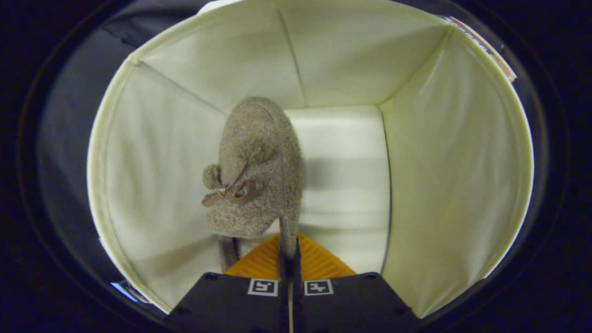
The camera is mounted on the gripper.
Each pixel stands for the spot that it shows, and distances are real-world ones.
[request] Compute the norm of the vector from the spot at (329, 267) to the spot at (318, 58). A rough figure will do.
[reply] 0.15 m
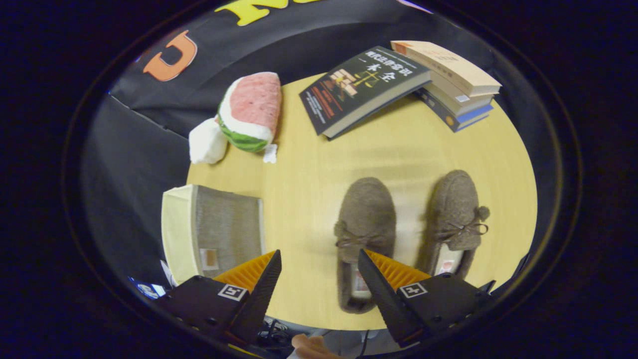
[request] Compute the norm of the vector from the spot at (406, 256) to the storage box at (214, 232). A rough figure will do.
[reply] 0.31 m
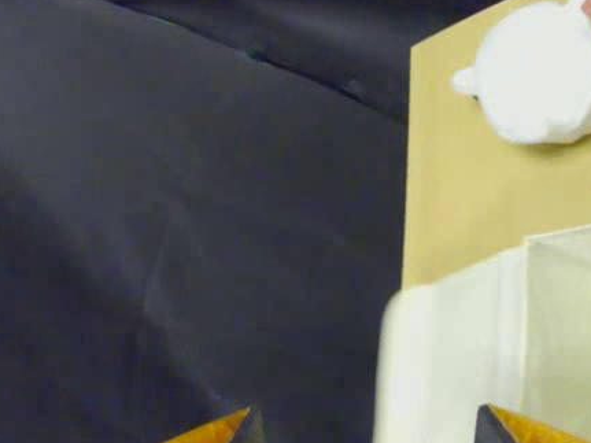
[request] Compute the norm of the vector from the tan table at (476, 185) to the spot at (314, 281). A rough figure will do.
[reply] 0.50 m
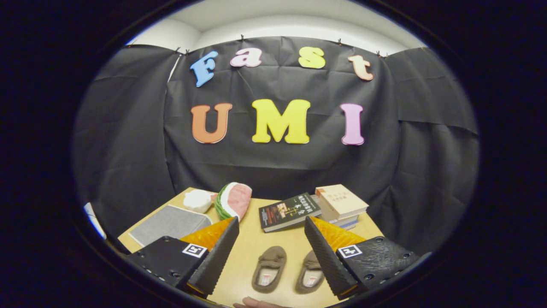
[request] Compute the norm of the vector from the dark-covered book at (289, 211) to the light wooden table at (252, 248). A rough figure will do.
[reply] 0.24 m
